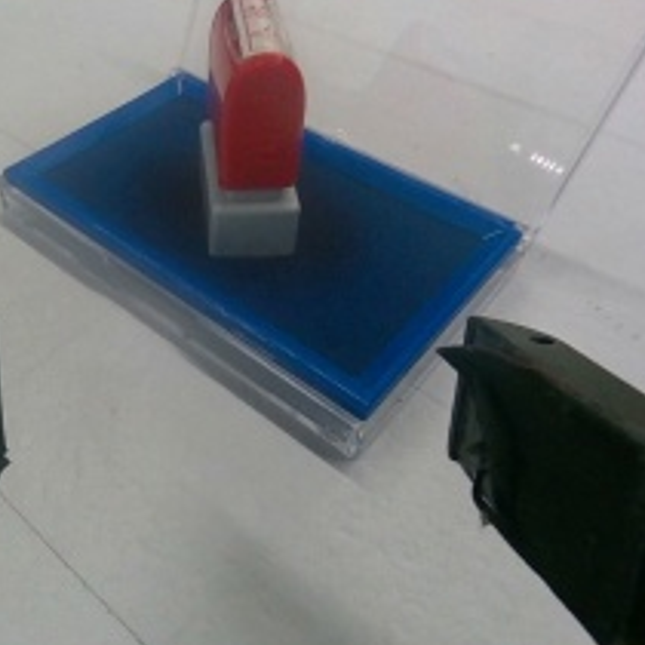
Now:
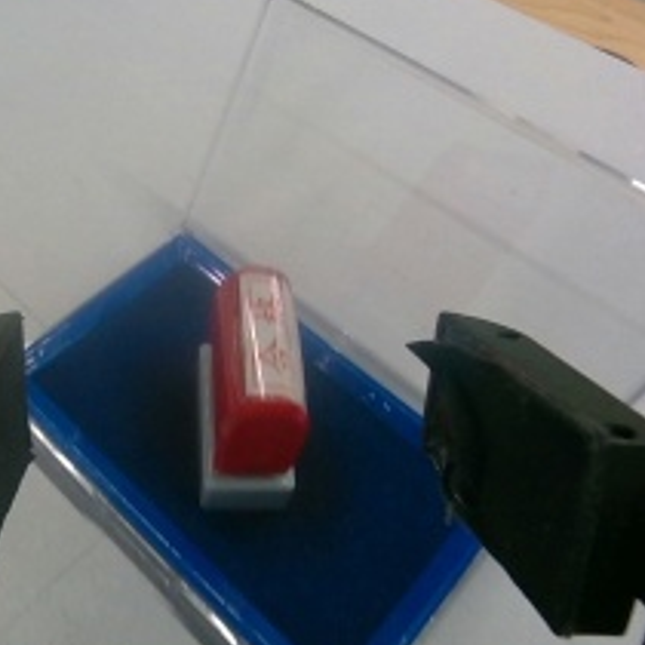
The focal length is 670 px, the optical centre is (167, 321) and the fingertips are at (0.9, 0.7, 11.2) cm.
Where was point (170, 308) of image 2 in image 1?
[169, 124]
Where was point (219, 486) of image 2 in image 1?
[226, 210]
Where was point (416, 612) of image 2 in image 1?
[433, 317]
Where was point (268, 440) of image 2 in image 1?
[269, 115]
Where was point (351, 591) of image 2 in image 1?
[366, 309]
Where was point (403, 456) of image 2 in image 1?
[400, 210]
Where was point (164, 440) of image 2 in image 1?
[171, 210]
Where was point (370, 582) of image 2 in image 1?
[383, 302]
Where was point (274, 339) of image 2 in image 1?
[267, 26]
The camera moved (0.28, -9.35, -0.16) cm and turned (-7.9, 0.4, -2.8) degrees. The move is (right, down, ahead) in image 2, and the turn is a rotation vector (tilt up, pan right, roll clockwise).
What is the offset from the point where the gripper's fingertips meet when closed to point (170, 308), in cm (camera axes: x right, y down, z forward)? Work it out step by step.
Same point in image 1: (169, 124)
Lens distortion: small
With the camera's turn undone = (169, 124) rotated by (7.9, -0.4, 2.8) degrees = (177, 19)
Parallax in y = 19 - 308 = -289 px
Pixels from centre = 19 - 321 = -302 px
Depth = (focal length * move down - pixels from centre * move ahead) / parallax = (670 * (-9.35) - (-302) * (-0.16)) / (-289) = (-6264.5 - 48.32) / (-289) = -6312.82 / (-289) = 21.8 cm
Right of the camera = (x - centre x) * depth / focal length = (170 - 167) * 21.8 / 670 = 0.1 cm
Down from the camera = (y - centre y) * depth / focal length = (308 - 321) * 21.8 / 670 = -0.4 cm
From the fingertips = (right, down, depth) - fingertips = (0.1, -0.4, 21.8) - (0.9, 0.7, 11.2) = (-0.8, -1.1, 10.6) cm
Is that point where the fingertips would close? no
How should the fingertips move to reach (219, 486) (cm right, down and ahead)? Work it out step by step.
Same point in image 1: (226, 210)
Lens distortion: small
With the camera's turn undone = (226, 210) rotated by (7.9, -0.4, 2.8) degrees = (231, 115)
Parallax in y = 115 - 486 = -371 px
Pixels from centre = 115 - 321 = -206 px
Depth = (focal length * move down - pixels from centre * move ahead) / parallax = (670 * (-9.35) - (-206) * (-0.16)) / (-371) = (-6264.5 - 32.96) / (-371) = -6297.46 / (-371) = 17.0 cm
Right of the camera = (x - centre x) * depth / focal length = (219 - 167) * 17.0 / 670 = 1.3 cm
Down from the camera = (y - centre y) * depth / focal length = (486 - 321) * 17.0 / 670 = 4.2 cm
From the fingertips = (right, down, depth) - fingertips = (1.3, 4.2, 17.0) - (0.9, 0.7, 11.2) = (0.4, 3.5, 5.8) cm
Is that point where the fingertips would close? no
